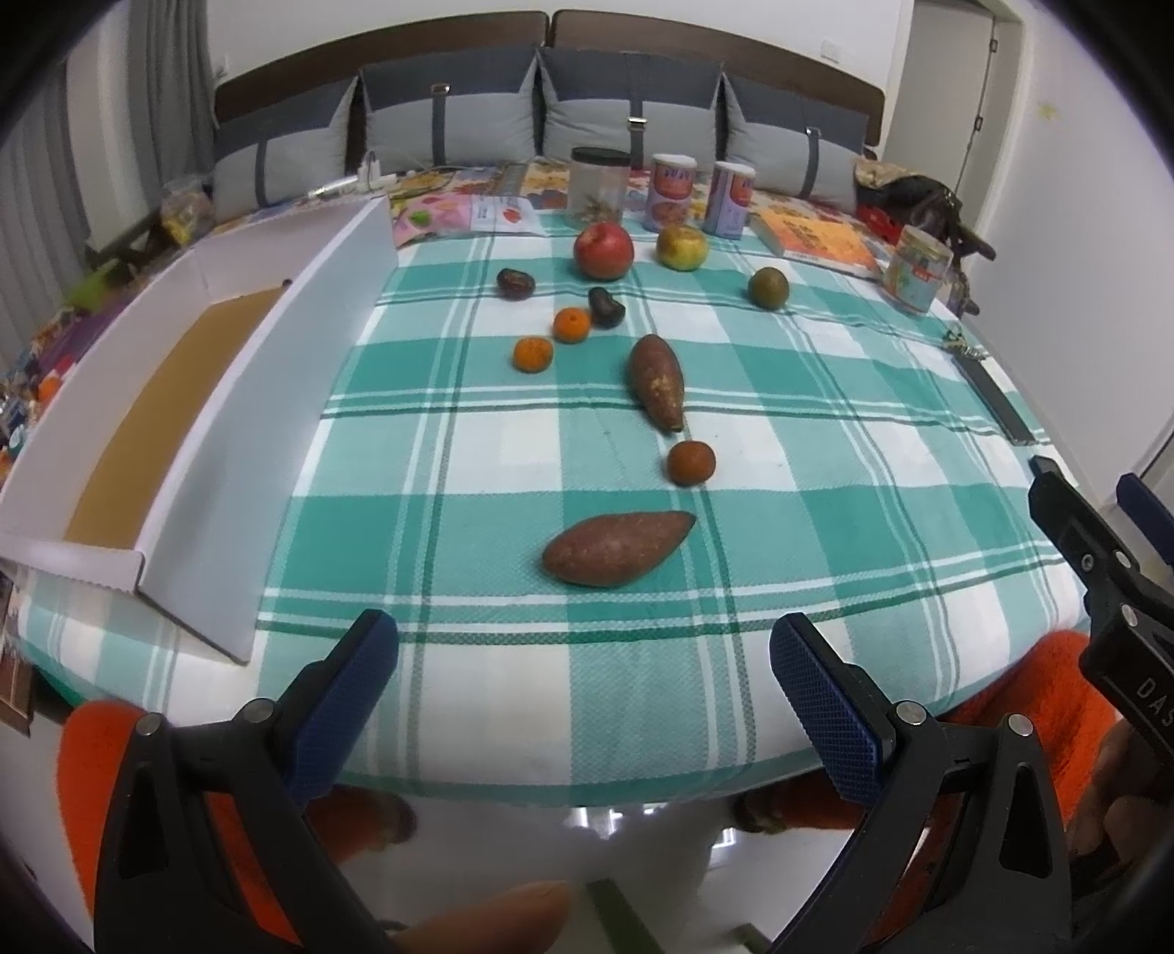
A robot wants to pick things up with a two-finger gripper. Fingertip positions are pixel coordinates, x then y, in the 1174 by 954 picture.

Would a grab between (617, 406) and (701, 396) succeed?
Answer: Yes

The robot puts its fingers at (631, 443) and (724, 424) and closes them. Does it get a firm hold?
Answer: No

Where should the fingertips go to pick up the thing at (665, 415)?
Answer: [[622, 398], [690, 389]]

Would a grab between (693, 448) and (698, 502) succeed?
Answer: Yes

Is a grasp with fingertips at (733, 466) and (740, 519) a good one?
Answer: No

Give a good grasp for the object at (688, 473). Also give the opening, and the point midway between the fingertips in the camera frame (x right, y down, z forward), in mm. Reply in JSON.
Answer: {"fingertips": [[648, 475], [726, 466]], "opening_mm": 57, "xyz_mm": [72, -10, 296]}

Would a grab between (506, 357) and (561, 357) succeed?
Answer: Yes

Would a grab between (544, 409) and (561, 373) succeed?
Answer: No

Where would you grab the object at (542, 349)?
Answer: [[489, 361], [579, 362]]

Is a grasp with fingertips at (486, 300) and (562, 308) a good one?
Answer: No

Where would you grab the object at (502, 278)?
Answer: [[480, 288], [553, 293]]

